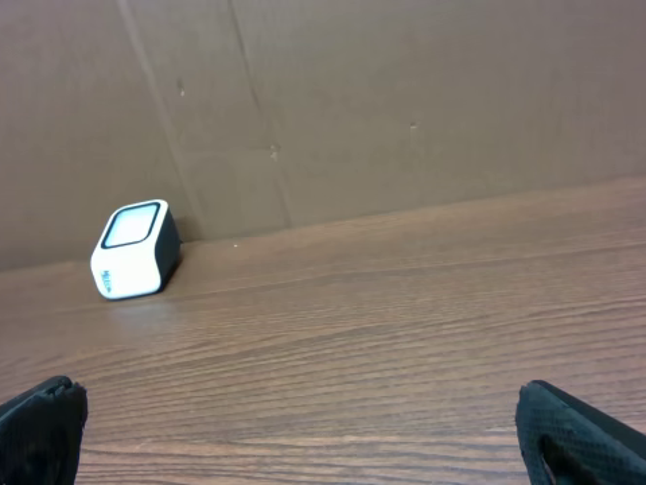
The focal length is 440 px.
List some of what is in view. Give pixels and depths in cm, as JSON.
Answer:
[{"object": "cardboard wall", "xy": [423, 93], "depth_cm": 55.0}]

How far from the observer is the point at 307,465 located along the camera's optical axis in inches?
11.38

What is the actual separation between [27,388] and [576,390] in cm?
49.3

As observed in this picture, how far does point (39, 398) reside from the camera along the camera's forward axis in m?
0.077

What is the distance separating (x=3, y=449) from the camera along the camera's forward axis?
6.5 cm

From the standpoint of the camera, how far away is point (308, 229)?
632 mm

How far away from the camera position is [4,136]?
0.663 m

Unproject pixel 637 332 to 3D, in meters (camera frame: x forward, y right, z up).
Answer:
(0.331, 0.235, -0.067)

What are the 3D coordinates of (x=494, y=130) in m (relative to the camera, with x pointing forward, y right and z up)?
(0.559, 0.218, 0.143)

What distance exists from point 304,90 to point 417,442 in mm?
440

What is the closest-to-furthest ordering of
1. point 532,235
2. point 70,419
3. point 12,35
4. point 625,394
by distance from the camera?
point 70,419, point 625,394, point 532,235, point 12,35

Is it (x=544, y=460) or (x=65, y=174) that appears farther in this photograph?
(x=65, y=174)

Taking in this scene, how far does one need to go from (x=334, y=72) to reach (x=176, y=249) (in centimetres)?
33.0

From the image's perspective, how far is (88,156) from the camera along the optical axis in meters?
0.657

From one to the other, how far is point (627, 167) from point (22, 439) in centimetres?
66.7

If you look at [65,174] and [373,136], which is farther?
[65,174]

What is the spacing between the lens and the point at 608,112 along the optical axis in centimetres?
53.3

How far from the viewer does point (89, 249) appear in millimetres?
736
